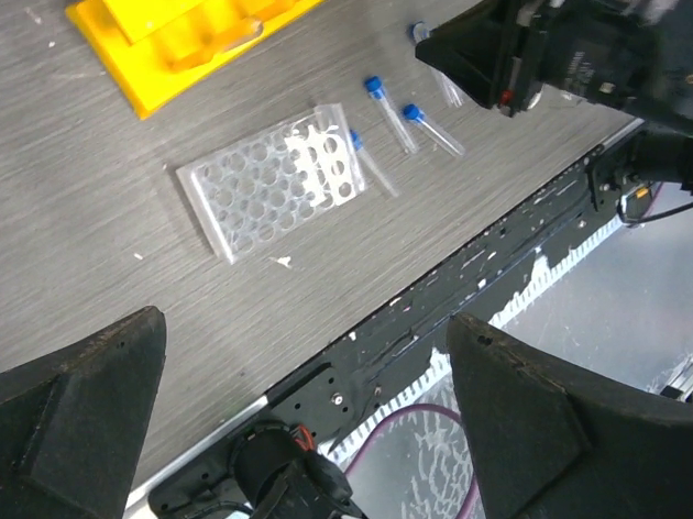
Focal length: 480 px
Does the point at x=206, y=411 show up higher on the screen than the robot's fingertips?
no
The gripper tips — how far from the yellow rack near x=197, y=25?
~262 millimetres
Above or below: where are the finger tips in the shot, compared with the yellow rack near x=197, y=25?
below
